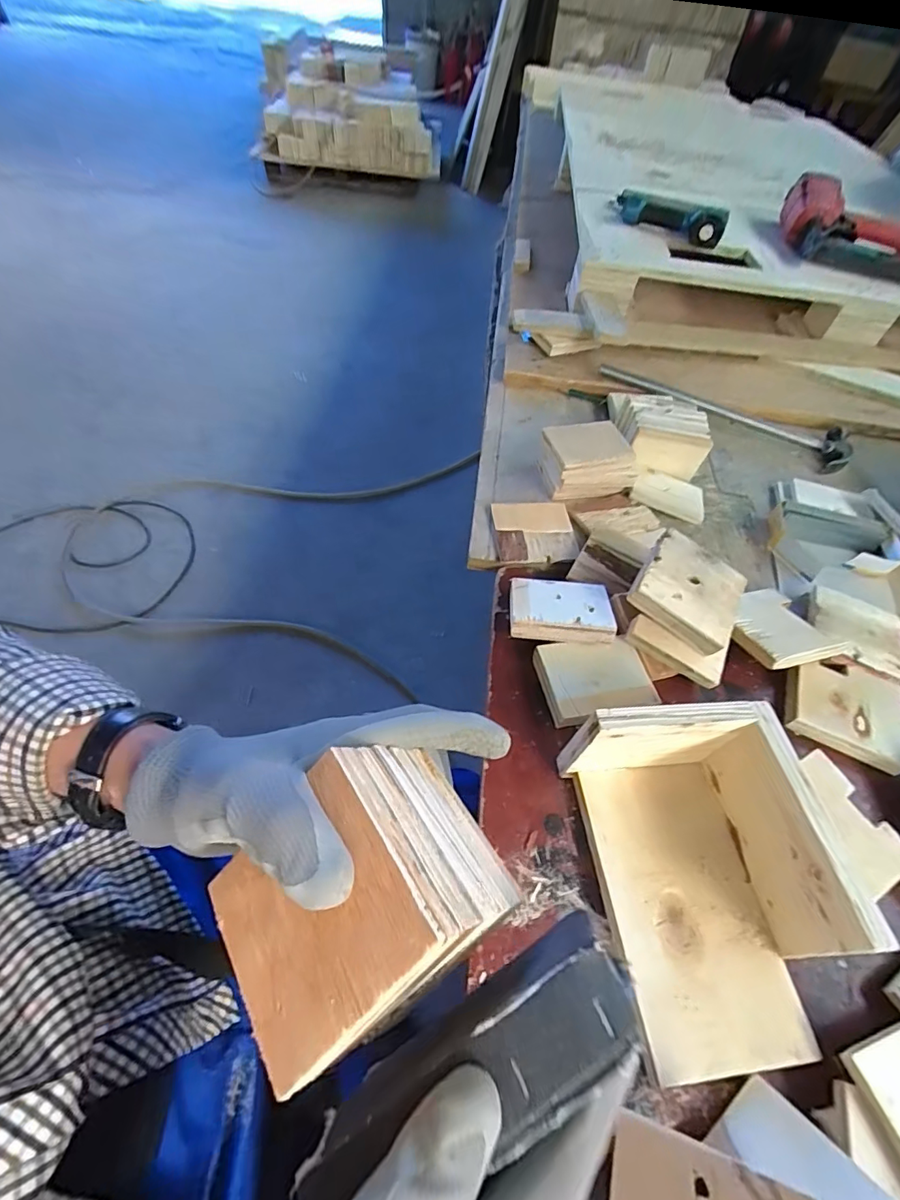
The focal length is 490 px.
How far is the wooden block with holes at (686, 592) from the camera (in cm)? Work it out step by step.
Opposite edges: (641, 568), (733, 628)
Real size parallel to the image plane ≈ 10.1 cm
Size in pixels = sqrt((733 - 641)^2 + (628 - 568)^2) = 110 px
Depth = focal length * real size / size in pixels = 490 * 10.1 / 110 = 45.0 cm
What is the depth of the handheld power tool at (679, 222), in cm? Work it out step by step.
Opposite edges: (616, 206), (726, 228)
Real size parallel to the image plane ≈ 19.6 cm
Size in pixels = sqrt((726 - 616)^2 + (228 - 206)^2) = 112 px
Depth = focal length * real size / size in pixels = 490 * 19.6 / 112 = 85.8 cm
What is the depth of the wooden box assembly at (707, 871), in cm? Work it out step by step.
Opposite edges: (680, 706), (794, 1068)
Real size parallel to the image plane ≈ 23.8 cm
Size in pixels = sqrt((794 - 680)^2 + (1068 - 706)^2) = 380 px
Depth = focal length * real size / size in pixels = 490 * 23.8 / 380 = 30.7 cm
